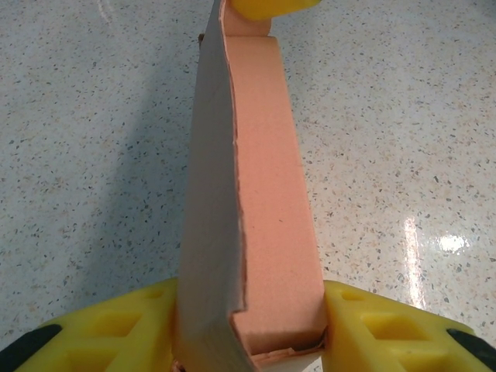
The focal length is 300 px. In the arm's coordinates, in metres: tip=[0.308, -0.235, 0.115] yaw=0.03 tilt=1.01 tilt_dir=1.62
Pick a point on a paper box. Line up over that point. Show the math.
Paper box: pixel (257, 298)
Spot straight below the gripper: (252, 296)
Offset right in the picture ~ 0.003 m
Offset up in the picture ~ -0.004 m
Picture right, in the arm's axes = (cos(yaw), sin(yaw)) = (cos(0.03), sin(0.03)) = (1.000, 0.030)
Picture up, in the arm's axes = (-sin(yaw), cos(yaw)) = (-0.030, 1.000)
Move = offset right * picture right + offset up * picture up = 0.003 * (1.000, 0.030) + (-0.004) * (-0.030, 1.000) = (0.003, -0.004) m
New position = tip + move = (0.308, -0.235) + (0.003, -0.004) = (0.311, -0.239) m
Distance to move = sqrt(0.003**2 + (-0.004)**2) = 0.005 m
Lined up before moving (within 0.02 m)? 0.005 < 0.02, so yes
